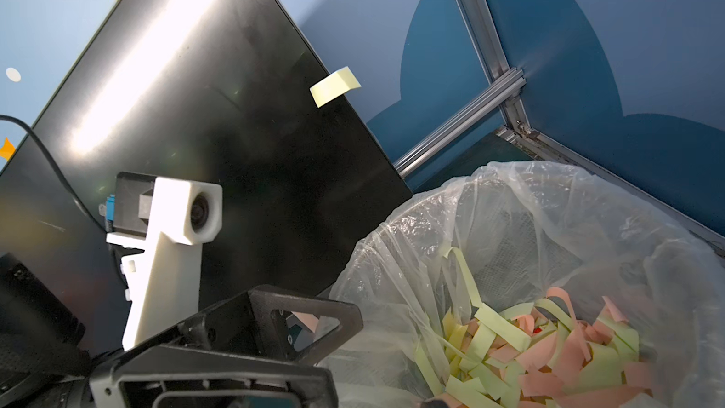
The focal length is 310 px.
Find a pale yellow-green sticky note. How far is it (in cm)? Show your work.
Location: (339, 82)
Edge pixels: (312, 96), (353, 76)
Size in pixels = √((353 − 312)² + (96 − 76)²) = 46 px
True size ≈ 4.3 cm
Distance from the camera = focal length × true size / size in pixels = 310 × 4.3 / 46 = 29.0 cm
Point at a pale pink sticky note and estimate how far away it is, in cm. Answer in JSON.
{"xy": [535, 382], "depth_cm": 29.9}
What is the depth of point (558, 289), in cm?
30.0
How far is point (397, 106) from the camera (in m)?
0.652
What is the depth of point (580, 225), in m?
0.207
